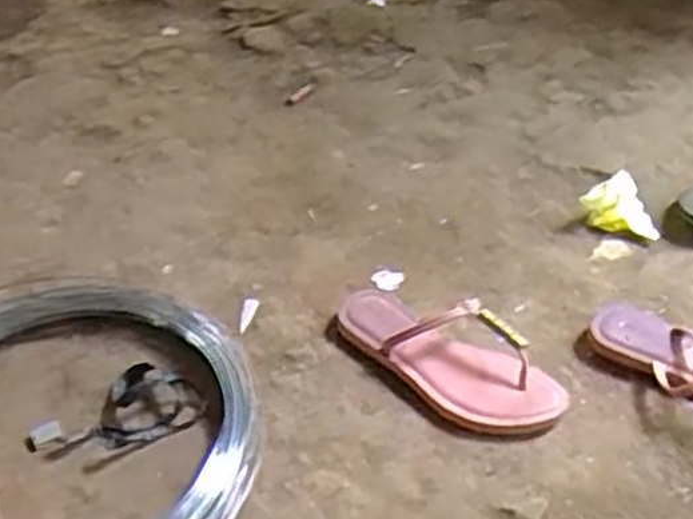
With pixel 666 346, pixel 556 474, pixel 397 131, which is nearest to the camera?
pixel 556 474

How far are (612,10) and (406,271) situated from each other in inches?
27.77

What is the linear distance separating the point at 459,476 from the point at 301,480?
12.9 centimetres

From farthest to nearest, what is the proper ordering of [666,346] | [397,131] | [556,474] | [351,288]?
1. [397,131]
2. [351,288]
3. [666,346]
4. [556,474]

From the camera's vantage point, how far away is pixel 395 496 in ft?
2.432

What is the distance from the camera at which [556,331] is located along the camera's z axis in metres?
0.878

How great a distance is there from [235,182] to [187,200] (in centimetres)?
6.7

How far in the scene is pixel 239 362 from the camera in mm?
839

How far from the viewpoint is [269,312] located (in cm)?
89.5

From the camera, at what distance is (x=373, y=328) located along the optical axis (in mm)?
873

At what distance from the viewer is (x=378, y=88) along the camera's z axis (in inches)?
48.66

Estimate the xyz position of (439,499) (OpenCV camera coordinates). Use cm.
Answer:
(7.5, 19.1, 73.7)

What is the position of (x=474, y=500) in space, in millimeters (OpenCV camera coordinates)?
(102, 190, 731)

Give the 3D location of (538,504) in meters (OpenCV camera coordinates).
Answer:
(0.151, 0.192, 0.725)

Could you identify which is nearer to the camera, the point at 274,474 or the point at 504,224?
the point at 274,474

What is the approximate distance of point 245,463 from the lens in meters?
0.762

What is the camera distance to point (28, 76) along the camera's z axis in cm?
127.1

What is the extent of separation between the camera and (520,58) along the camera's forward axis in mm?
1241

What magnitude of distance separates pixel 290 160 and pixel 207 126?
0.118 meters

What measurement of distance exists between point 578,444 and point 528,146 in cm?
43.0

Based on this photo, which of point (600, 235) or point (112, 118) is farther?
point (112, 118)

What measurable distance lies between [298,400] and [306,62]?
567 mm
